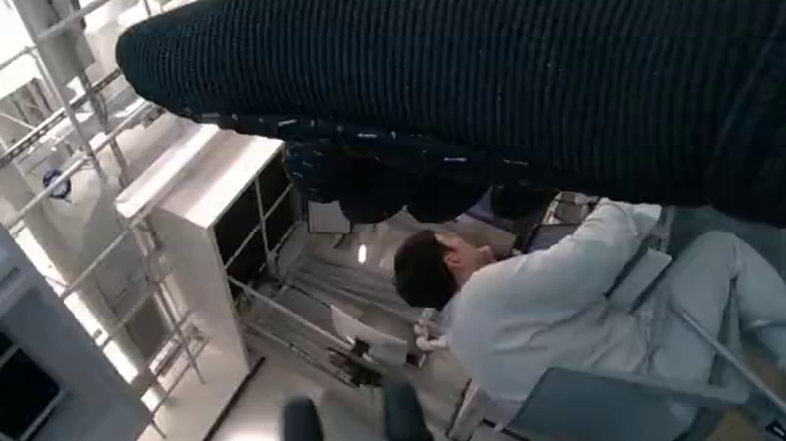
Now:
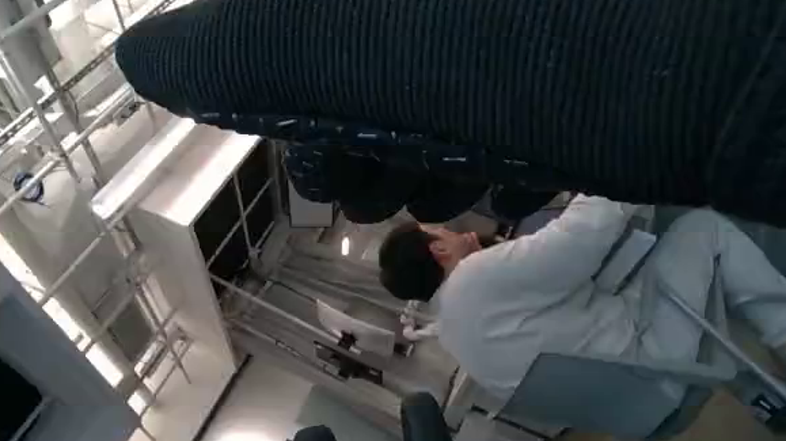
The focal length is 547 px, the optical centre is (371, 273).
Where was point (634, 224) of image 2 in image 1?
[649, 243]
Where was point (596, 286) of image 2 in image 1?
[609, 304]
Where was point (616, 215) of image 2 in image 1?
[631, 234]
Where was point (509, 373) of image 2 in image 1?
[518, 387]
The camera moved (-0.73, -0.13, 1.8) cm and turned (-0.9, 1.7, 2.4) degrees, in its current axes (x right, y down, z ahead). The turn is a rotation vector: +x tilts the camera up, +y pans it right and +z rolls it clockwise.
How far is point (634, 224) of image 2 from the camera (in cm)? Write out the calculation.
Same point in image 1: (649, 243)
Lens distortion: small
Corrected for the turn = (649, 243) rotated by (0.9, -1.7, -2.4) degrees = (628, 224)
Disparity in x = 628 - 634 = -6 px, too small to triangulate
Depth by eye ≈ 131.9 cm
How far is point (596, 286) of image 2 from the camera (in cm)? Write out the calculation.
Same point in image 1: (609, 304)
Lens distortion: small
Corrected for the turn = (609, 304) rotated by (0.9, -1.7, -2.4) degrees = (591, 286)
Disparity in x = 591 - 596 = -5 px, too small to triangulate
Depth by eye ≈ 136.4 cm
